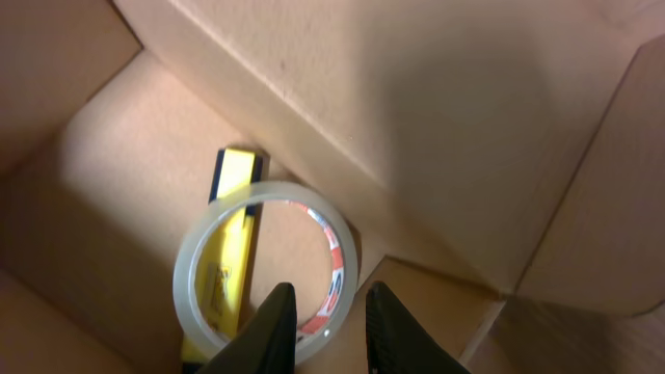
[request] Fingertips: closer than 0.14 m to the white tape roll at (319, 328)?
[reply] yes
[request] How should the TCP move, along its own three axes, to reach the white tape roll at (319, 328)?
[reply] 0.006 m to the left; 0.073 m down; 0.060 m forward
